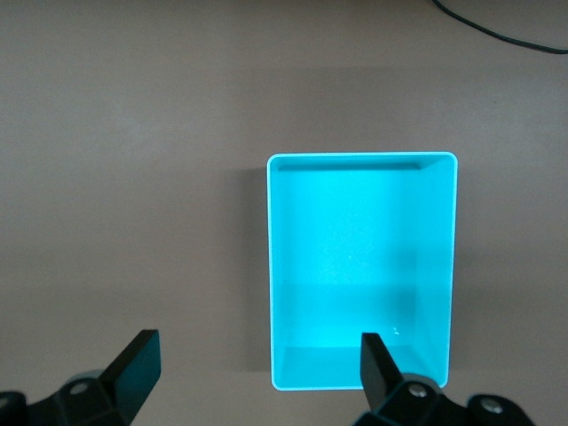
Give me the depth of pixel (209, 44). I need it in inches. 20.2in.
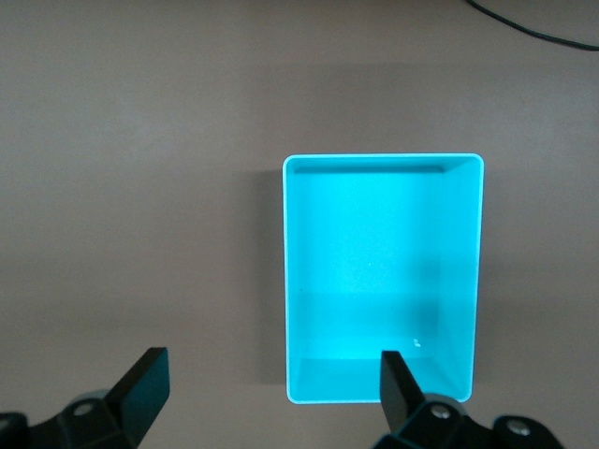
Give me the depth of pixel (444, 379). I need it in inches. 20.3in.
